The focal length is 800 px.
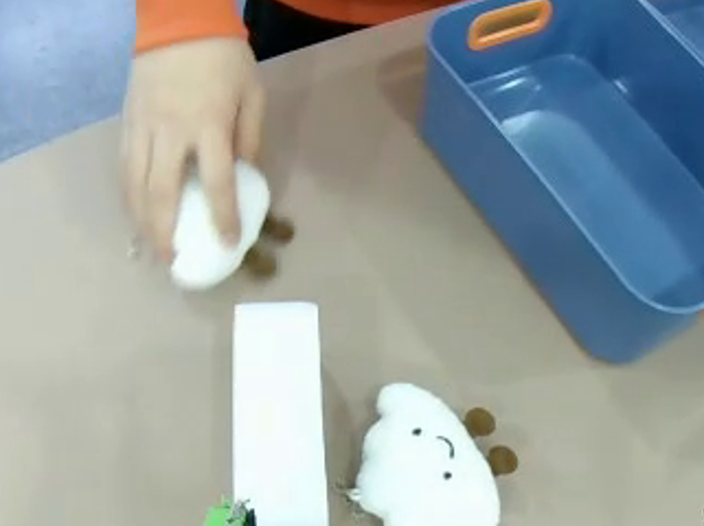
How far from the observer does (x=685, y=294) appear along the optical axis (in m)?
0.555

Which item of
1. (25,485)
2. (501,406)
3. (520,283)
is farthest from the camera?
(520,283)

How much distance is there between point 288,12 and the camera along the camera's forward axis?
805mm

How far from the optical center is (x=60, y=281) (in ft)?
1.713

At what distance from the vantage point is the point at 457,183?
584mm

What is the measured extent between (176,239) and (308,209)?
12.0cm

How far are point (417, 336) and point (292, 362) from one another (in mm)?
120

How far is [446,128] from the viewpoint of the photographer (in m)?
0.563

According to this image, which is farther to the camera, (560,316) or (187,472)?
(560,316)

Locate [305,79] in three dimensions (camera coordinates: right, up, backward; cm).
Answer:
(-4.0, 14.7, -63.1)

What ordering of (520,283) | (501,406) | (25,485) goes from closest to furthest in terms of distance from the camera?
1. (25,485)
2. (501,406)
3. (520,283)

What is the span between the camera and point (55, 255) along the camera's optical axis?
20.95 inches

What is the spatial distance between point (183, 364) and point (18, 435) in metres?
0.117

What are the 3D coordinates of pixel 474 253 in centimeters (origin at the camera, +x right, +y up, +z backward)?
(8.7, 0.7, -56.1)

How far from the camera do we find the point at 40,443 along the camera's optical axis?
46.5 centimetres

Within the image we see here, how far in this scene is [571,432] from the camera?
1.626ft

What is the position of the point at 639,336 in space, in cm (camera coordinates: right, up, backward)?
(17.9, -4.5, -47.3)

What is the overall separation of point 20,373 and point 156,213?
0.141 metres

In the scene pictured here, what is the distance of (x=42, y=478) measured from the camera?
0.453m

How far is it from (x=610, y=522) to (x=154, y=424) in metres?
0.293

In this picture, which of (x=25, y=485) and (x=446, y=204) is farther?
(x=446, y=204)

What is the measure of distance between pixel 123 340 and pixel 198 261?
0.077 meters

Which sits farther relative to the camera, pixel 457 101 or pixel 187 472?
pixel 457 101
